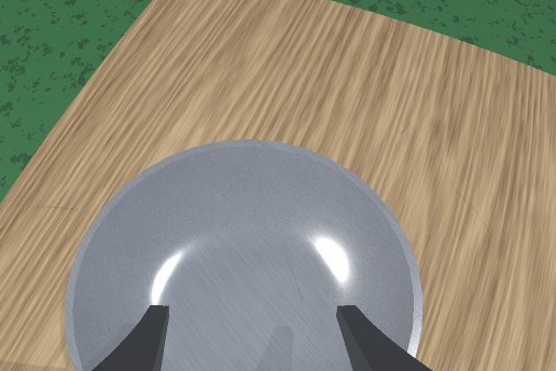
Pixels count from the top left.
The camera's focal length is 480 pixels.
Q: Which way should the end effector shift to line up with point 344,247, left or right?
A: Right.
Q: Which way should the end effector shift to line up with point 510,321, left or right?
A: Right.
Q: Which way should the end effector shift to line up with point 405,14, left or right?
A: Right.
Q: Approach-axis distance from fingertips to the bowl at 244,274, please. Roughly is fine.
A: 4 cm.
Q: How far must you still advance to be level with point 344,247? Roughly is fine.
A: 4 cm.
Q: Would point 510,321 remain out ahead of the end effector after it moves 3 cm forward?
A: No.
